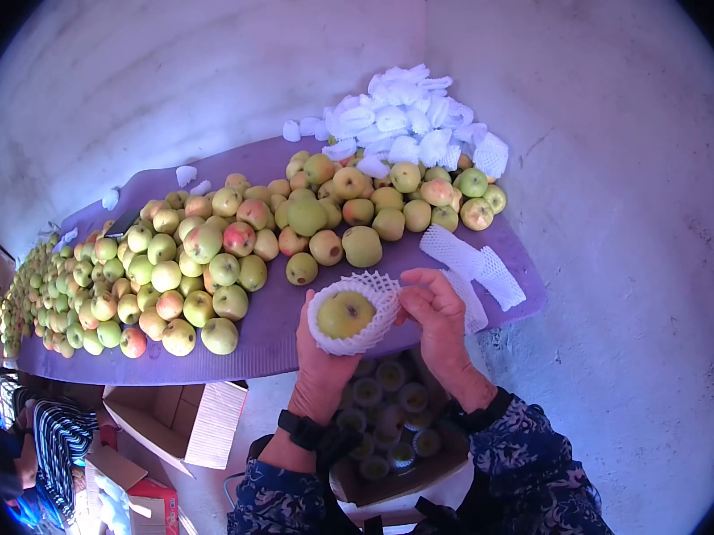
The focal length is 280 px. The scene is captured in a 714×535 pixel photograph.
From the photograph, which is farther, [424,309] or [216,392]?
[216,392]

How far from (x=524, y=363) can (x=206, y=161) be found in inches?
47.45

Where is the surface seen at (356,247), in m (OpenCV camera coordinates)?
(0.000, -0.035, 0.476)

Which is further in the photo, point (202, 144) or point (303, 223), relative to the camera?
point (202, 144)

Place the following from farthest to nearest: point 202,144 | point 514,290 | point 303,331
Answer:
point 202,144, point 514,290, point 303,331

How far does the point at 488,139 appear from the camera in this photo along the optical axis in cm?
46.0

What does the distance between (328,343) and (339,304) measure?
4.4 centimetres

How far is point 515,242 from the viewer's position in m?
0.531

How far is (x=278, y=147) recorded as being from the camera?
32.47 inches

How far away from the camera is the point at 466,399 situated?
0.268 m

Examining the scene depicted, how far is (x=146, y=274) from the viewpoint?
0.451 metres

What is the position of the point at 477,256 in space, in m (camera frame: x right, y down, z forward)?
(0.213, -0.020, 0.455)

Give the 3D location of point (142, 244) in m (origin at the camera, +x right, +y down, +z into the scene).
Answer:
(-0.469, -0.055, 0.465)

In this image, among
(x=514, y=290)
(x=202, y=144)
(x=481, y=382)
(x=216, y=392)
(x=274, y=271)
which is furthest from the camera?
(x=202, y=144)

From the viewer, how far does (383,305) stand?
288mm

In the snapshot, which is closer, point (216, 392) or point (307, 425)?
point (307, 425)

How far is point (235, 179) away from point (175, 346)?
44.9 cm

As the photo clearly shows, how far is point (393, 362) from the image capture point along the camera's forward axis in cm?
70.6

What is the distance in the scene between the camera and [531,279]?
47.4cm

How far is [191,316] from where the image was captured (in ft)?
1.407

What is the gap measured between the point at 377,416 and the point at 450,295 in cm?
51.8

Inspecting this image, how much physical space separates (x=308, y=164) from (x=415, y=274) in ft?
1.302

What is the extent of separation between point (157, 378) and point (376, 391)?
525mm
